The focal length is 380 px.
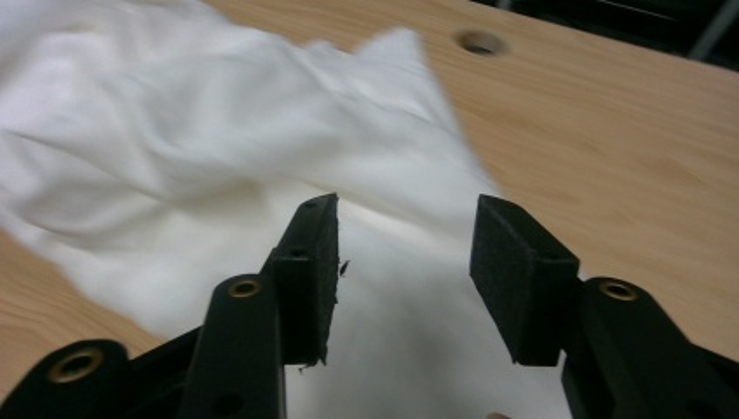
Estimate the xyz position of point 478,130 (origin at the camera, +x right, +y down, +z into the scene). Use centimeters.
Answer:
(8.1, -5.8, 28.0)

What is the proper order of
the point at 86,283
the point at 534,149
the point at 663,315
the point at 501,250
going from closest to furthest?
1. the point at 663,315
2. the point at 501,250
3. the point at 86,283
4. the point at 534,149

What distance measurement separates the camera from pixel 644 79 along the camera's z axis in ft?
1.11

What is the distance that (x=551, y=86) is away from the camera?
0.32 metres

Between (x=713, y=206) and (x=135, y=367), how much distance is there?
1.054ft

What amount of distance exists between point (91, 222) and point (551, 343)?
0.719ft

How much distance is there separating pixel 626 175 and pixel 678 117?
0.10 meters

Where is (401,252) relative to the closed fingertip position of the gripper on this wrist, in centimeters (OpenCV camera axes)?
(0.9, 1.6, 8.9)

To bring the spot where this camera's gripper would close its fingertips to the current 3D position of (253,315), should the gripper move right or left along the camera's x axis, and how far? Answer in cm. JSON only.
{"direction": "left", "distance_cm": 2.8}

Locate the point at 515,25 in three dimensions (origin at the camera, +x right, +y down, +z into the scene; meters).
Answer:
(0.153, -0.192, 0.394)

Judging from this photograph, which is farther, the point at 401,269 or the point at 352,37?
the point at 352,37

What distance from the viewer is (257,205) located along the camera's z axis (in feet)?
0.70

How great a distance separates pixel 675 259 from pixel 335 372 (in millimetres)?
203

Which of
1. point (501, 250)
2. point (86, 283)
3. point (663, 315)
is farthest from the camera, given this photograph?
point (86, 283)

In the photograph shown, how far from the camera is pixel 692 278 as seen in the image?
0.690 feet

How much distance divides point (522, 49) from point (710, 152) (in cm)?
17.4

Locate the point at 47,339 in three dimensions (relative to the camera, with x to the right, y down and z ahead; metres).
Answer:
(-0.143, 0.058, 0.168)

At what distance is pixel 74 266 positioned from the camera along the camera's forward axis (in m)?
0.19

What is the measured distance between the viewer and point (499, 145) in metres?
0.27

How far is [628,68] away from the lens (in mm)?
350

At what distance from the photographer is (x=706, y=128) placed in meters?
0.30

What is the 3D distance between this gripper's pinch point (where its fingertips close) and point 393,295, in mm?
85

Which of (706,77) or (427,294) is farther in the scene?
(706,77)

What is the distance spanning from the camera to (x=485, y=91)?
312 mm

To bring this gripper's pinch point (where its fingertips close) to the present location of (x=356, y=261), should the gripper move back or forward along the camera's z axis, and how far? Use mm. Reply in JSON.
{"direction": "forward", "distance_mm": 85}

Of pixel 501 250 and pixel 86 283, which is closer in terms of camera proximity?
pixel 501 250

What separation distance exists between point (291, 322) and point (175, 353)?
0.02m
